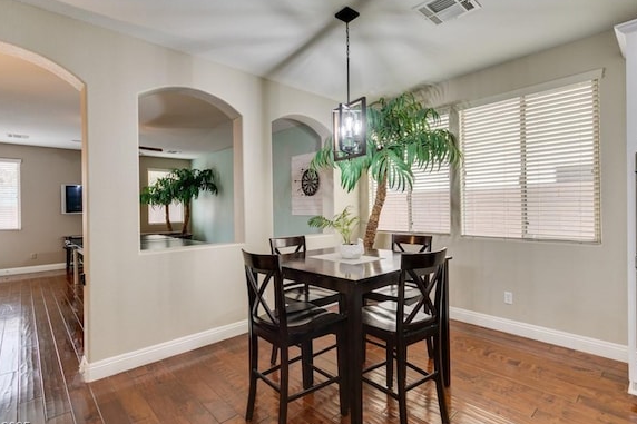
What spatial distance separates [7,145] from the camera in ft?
21.8

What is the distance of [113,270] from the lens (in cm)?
267

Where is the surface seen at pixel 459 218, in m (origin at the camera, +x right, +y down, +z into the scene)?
(1.56, 0.07, 3.66)

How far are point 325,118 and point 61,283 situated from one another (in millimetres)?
5435

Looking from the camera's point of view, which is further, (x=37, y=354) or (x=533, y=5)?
(x=37, y=354)

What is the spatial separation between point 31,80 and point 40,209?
456 cm

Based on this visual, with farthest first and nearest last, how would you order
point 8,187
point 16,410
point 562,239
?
point 8,187, point 562,239, point 16,410

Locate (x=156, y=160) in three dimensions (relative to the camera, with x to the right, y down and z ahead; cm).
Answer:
(-427, -136, 882)

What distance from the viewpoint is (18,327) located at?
3.72 m

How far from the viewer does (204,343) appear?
3.17 meters

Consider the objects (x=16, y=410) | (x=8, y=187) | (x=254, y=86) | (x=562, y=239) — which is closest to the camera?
(x=16, y=410)

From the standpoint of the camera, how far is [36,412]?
2151mm

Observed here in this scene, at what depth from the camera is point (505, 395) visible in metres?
2.23

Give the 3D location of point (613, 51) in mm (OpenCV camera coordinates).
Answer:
(2420, -1318, 2660)

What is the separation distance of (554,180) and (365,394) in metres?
2.50

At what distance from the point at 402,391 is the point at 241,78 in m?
3.16

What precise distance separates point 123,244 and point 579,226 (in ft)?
12.7

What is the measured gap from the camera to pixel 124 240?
2.73 meters

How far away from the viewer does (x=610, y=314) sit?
2738mm

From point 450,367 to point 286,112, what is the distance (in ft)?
9.98

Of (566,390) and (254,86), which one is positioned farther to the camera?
(254,86)

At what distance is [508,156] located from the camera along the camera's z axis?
10.8 feet

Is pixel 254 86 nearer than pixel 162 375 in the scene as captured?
No
